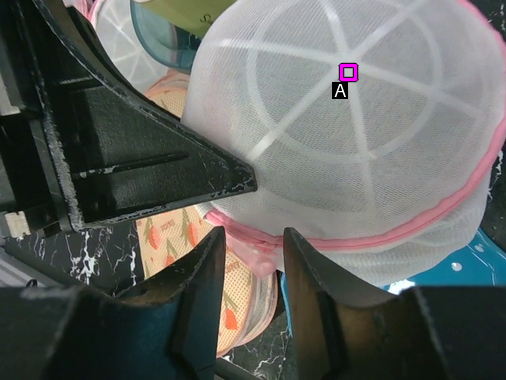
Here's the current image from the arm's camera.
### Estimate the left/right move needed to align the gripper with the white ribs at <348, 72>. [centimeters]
Right 4.4cm.

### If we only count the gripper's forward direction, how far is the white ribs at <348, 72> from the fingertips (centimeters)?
Approx. 5.0cm.

